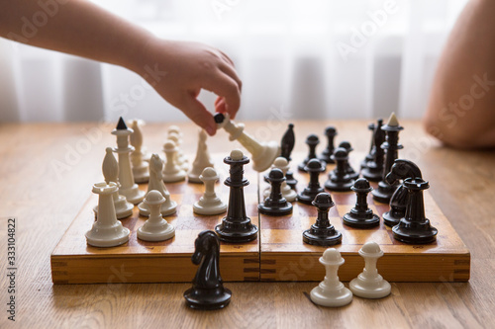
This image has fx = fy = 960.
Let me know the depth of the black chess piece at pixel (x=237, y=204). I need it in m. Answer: about 0.721 m
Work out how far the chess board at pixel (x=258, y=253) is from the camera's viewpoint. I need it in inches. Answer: about 27.2 in
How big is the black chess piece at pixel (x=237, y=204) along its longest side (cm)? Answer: about 6.9 cm
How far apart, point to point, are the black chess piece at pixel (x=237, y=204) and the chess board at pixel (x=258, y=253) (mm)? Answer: about 49 mm
